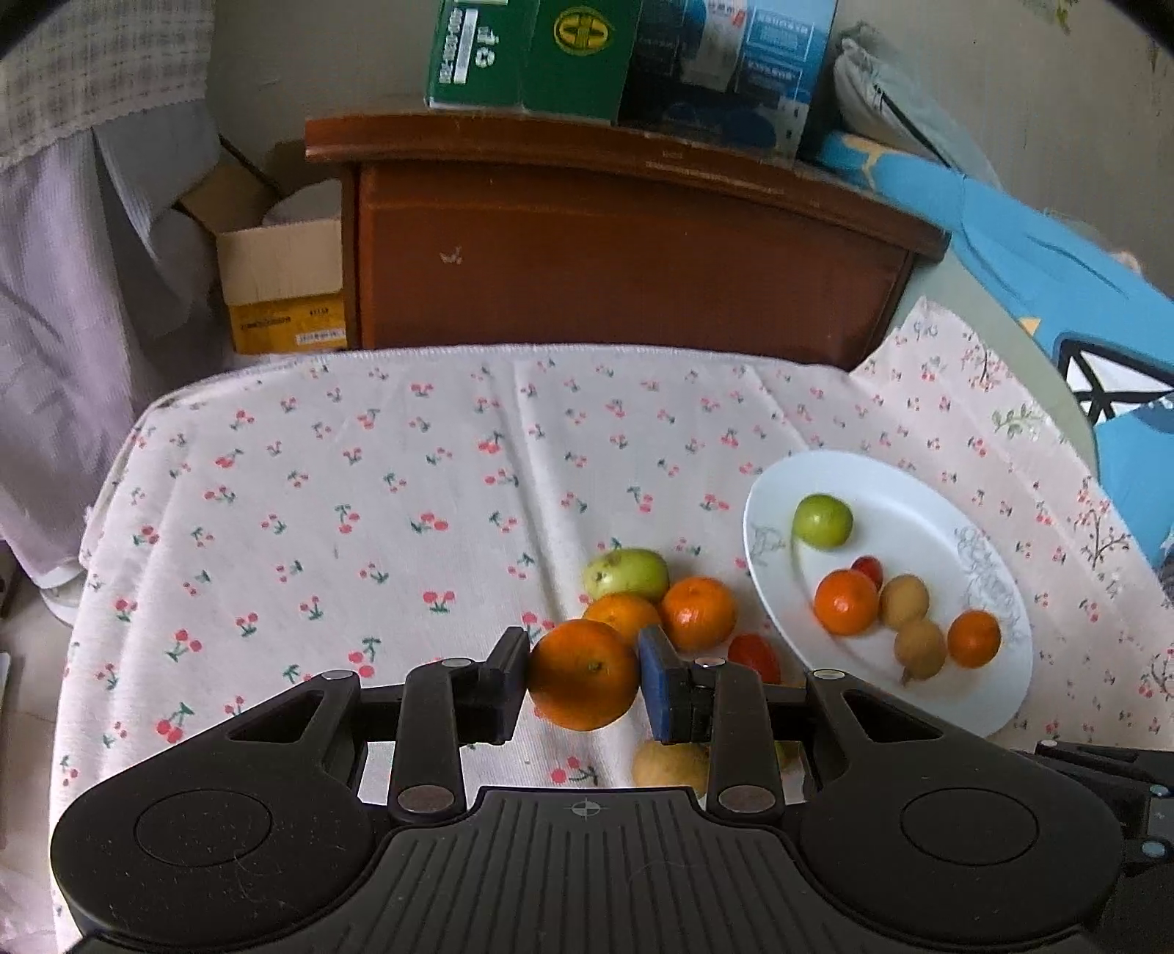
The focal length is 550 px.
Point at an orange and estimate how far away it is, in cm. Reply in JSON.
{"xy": [584, 676], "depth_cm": 13.4}
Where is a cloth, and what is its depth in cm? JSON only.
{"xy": [331, 478], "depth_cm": 26.4}
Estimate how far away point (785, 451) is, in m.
0.352
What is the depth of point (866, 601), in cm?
23.0
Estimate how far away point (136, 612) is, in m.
0.181
